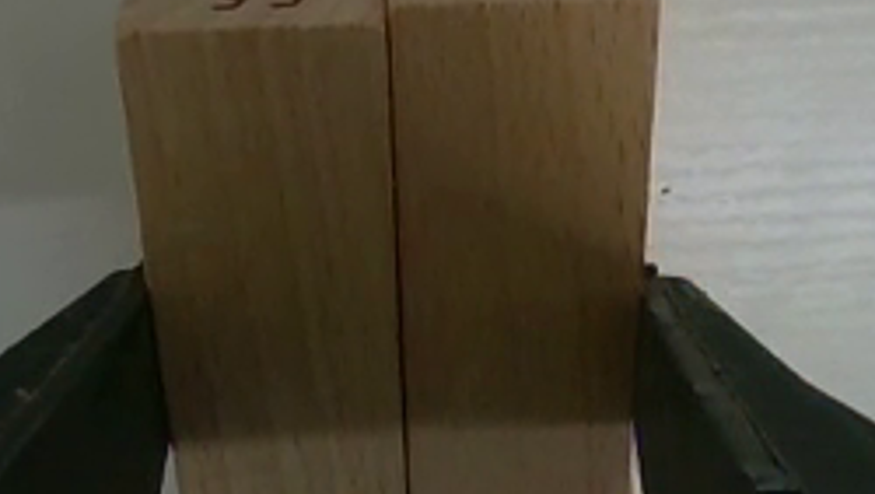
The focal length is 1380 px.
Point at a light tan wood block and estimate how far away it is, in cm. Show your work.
Position in the image: (257, 113)
Edges: (151, 298), (392, 281)
Size in the image = sqrt((392 - 151)**2 + (298 - 281)**2) = 242 px
Real size ~ 2.4 cm
Depth = focal length * real size / size in the image = 1380 * 2.4 / 242 = 13.7 cm
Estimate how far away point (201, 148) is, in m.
0.130
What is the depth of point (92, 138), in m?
0.162
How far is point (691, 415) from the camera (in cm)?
11.0
